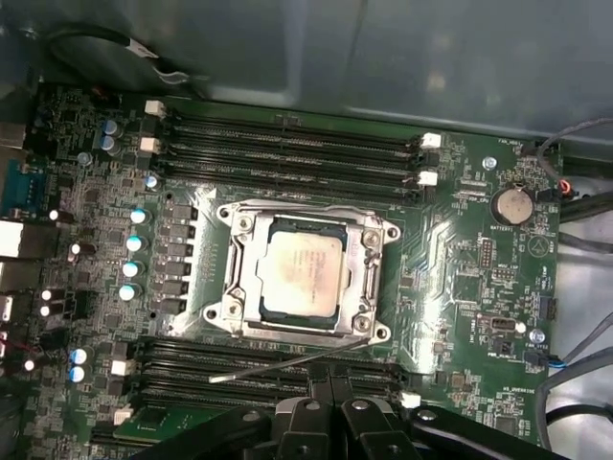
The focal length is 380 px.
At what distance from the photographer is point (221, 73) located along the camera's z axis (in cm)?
19.3

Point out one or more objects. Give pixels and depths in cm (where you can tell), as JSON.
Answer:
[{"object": "thin wire locking lever", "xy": [287, 362]}, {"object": "green motherboard", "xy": [451, 278], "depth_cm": 21.3}, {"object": "cpu cover", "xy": [362, 258], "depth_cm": 20.5}]

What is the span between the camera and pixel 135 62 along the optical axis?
0.185 m

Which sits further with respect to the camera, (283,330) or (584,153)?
(584,153)

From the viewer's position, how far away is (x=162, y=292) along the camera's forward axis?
20.6cm

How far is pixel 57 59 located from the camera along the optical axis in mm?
172

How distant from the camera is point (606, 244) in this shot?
0.230 meters

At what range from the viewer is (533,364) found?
207 millimetres

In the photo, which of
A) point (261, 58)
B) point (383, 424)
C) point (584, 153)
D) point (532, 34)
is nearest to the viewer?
point (383, 424)

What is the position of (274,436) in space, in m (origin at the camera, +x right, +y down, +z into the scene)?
(-0.008, 0.056, 0.105)

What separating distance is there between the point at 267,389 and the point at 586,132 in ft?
0.727

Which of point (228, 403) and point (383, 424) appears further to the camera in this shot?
point (228, 403)

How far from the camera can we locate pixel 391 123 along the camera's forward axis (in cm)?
21.6

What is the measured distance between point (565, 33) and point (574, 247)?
0.150m

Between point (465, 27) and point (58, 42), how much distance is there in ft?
0.546

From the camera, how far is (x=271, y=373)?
204mm

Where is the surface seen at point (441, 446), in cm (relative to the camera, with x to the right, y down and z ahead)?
(3.6, 5.5, 9.8)

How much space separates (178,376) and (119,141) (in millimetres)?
133
